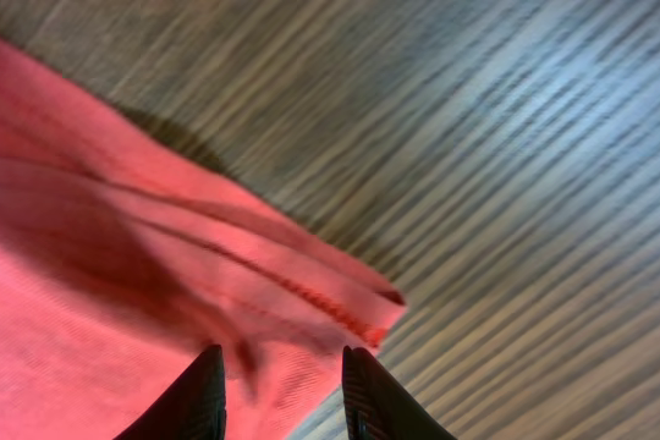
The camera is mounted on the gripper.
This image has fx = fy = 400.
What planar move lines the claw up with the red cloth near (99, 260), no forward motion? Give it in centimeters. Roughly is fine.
left by 5 and up by 2
